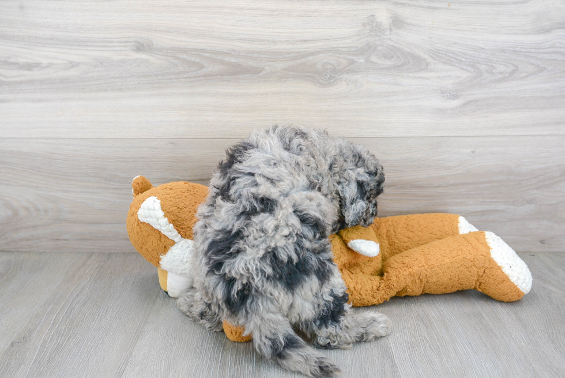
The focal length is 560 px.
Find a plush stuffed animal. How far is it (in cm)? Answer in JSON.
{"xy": [351, 248], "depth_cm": 91.7}
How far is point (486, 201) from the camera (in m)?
1.09
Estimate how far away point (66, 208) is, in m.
1.10
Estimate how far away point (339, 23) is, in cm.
99.5
